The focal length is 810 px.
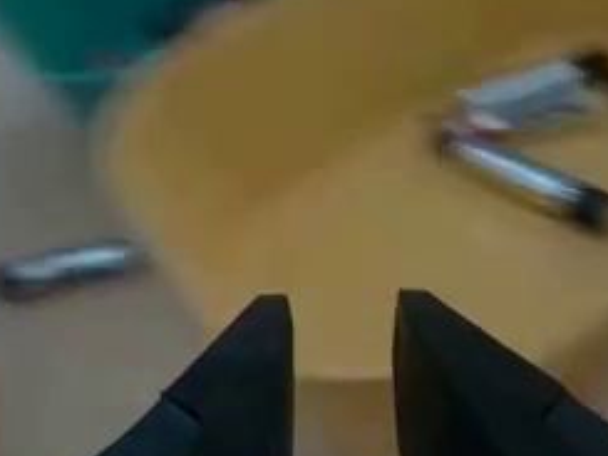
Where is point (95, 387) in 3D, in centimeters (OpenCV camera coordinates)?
(-5.4, 4.1, 20.9)

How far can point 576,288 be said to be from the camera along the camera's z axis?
7.60 inches

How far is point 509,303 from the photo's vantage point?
19.5 cm

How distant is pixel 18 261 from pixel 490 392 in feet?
0.621

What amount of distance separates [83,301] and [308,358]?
0.072 metres

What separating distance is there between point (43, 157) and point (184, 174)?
95 millimetres

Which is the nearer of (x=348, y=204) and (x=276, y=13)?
(x=276, y=13)

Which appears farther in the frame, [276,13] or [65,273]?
[65,273]

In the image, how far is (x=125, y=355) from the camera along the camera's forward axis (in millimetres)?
213

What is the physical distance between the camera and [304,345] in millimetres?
200

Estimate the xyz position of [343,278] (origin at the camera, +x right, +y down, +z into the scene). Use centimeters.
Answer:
(1.0, 1.3, 20.9)

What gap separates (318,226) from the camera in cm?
22.1

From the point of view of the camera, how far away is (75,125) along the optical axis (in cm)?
27.9

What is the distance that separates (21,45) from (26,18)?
17 mm

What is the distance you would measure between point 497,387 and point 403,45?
0.522 ft

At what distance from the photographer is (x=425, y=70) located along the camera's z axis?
9.08 inches

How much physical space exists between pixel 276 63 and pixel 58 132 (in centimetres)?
11.1

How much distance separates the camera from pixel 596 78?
0.225 metres

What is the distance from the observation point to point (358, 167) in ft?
0.752

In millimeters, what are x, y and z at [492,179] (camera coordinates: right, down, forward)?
(49, -13, 216)
